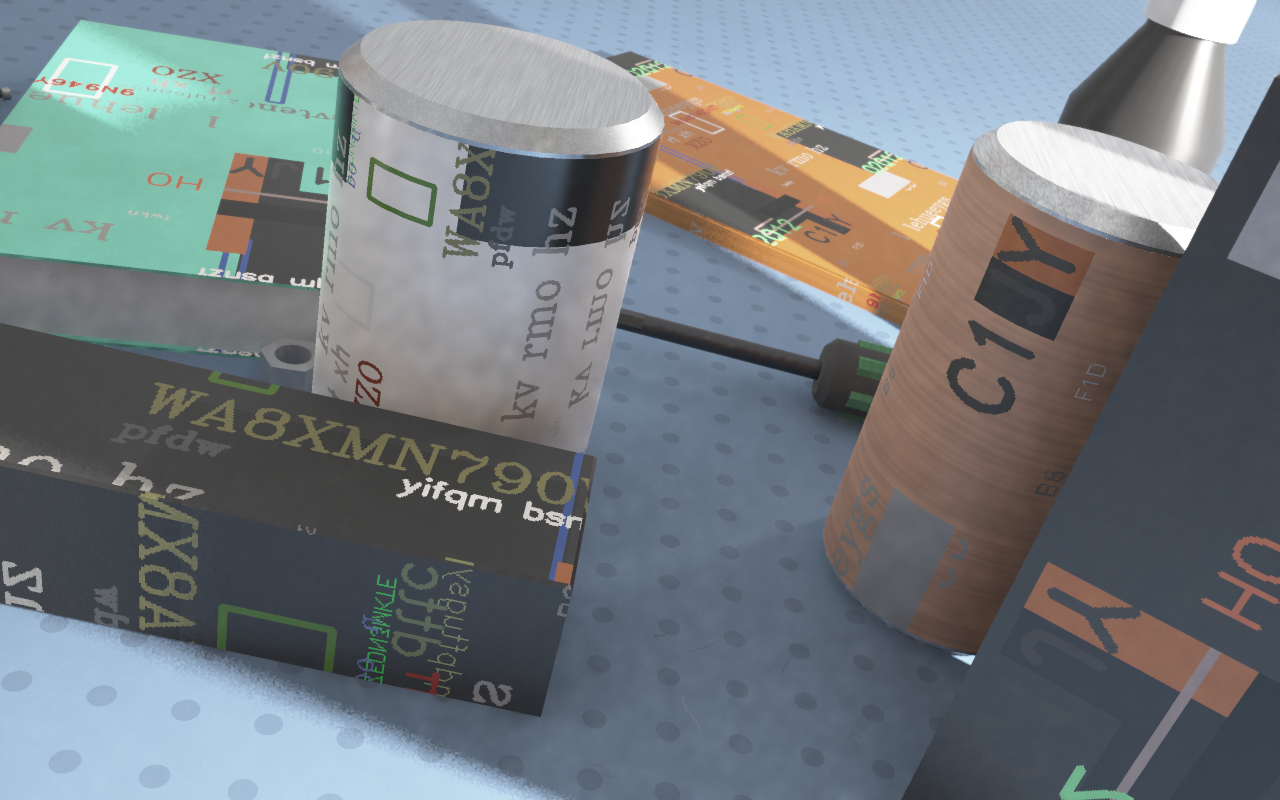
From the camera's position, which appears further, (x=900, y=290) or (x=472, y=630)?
(x=900, y=290)

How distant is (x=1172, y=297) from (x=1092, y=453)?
1.18 inches

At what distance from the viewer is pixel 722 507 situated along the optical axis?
1.088 feet

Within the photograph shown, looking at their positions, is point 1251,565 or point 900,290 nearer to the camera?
point 1251,565

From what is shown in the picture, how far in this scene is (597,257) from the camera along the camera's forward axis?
26.2cm

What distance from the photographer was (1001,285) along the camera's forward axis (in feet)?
0.83

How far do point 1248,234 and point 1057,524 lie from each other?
59 mm

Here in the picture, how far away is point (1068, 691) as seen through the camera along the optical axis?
8.45 inches

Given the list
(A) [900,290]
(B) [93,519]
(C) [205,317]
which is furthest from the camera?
(A) [900,290]

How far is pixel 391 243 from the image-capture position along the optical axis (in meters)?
0.25

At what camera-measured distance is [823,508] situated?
0.34 meters

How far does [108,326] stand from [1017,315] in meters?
0.24

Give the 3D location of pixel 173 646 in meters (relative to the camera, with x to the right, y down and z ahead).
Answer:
(-0.099, 0.052, 0.247)

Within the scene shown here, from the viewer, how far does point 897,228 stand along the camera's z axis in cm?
51.8

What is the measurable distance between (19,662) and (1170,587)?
0.22 m

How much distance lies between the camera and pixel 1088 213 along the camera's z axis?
23.8cm

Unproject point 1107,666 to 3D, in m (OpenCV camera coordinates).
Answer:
(0.083, 0.047, 0.209)

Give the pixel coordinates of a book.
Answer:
[167, 193]
